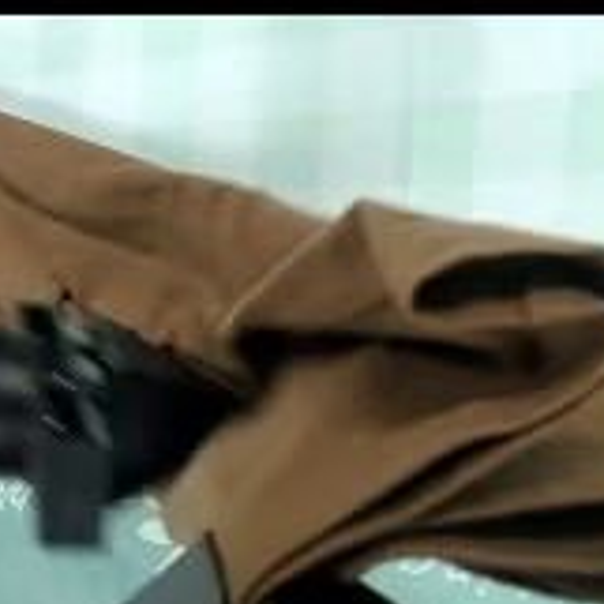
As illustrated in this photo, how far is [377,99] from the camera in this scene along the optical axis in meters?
0.45

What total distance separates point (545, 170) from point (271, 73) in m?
0.15

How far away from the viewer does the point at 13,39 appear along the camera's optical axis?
557 millimetres

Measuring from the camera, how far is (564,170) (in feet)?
1.35

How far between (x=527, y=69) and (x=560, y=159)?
0.05 metres

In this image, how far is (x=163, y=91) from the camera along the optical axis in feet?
1.63

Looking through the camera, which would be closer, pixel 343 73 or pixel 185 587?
pixel 185 587

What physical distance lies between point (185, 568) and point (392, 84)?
1.099 ft

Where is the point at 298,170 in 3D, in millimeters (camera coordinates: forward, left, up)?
(459, 2, 69)

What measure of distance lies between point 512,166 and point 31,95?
0.980 ft

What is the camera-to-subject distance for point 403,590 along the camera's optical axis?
0.41m

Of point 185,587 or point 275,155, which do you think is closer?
point 185,587

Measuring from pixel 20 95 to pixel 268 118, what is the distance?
178 millimetres

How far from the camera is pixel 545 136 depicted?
41.6 cm

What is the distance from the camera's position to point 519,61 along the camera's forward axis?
1.386 ft

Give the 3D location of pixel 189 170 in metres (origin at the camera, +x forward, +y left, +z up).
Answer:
(0.484, 0.063, 0.073)

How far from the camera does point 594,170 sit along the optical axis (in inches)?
16.00

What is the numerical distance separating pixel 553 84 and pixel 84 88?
267 mm

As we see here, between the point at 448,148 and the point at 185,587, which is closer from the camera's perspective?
the point at 185,587

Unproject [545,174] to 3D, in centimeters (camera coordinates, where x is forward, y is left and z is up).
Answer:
(41.4, -11.2, 5.8)

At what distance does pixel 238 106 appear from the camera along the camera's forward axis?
1.563ft
